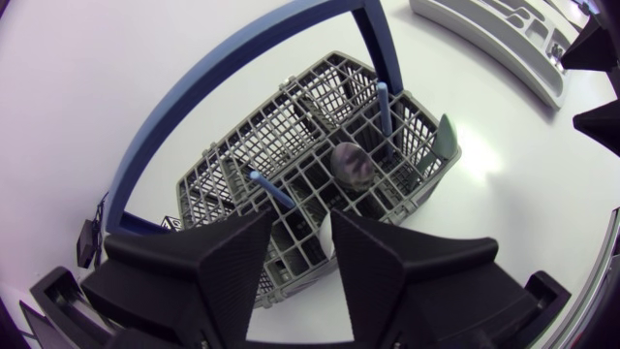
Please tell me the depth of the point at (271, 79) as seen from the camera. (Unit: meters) 0.399 m
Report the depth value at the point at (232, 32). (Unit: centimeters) 50.0 cm
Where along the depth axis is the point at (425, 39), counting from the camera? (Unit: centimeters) 29.7 cm
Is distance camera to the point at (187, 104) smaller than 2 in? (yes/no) no
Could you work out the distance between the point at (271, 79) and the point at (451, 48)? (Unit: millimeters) 336 mm
